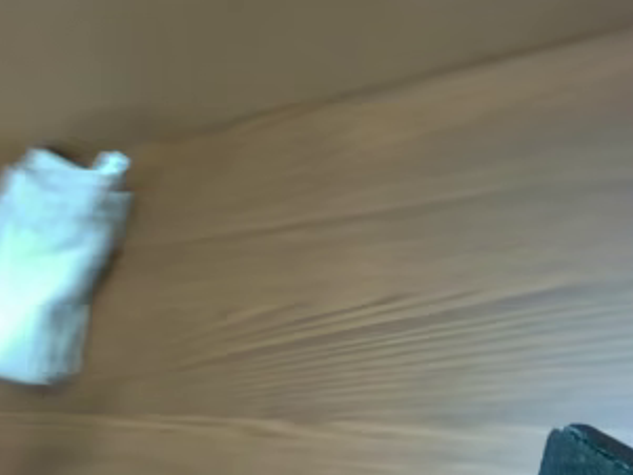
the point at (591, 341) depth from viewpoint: 58.2 cm.
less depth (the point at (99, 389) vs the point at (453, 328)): The point at (453, 328).
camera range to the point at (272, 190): 79.3 cm.
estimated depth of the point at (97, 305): 83.3 cm.
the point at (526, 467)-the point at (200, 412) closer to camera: The point at (526, 467).
